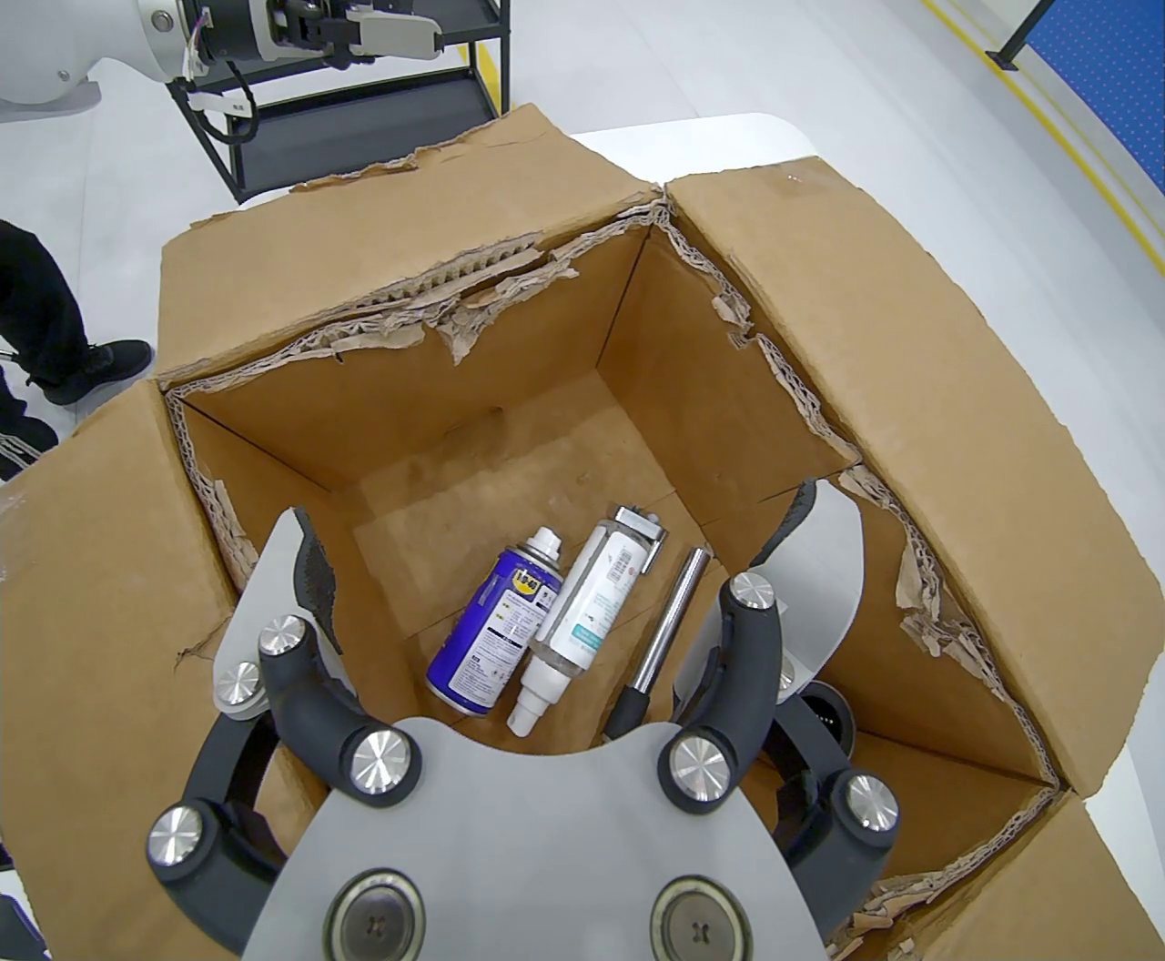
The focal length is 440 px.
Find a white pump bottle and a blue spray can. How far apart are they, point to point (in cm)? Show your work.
White pump bottle: pixel (582, 609), depth ≈ 26.2 cm
Blue spray can: pixel (497, 629), depth ≈ 25.0 cm
Gap across the image ≈ 5.0 cm
Depth gap = 26.2 - 25.0 = 1.2 cm
Straight-line distance = sqrt(gap across the image^2 + depth gap^2) = sqrt(5.0^2 + 1.2^2) = 5.1 cm
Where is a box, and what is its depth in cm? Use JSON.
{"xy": [691, 364], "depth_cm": 24.8}
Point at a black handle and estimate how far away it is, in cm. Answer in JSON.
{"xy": [671, 619], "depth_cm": 29.1}
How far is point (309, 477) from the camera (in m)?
0.269
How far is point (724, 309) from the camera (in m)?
0.207
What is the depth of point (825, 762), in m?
0.073
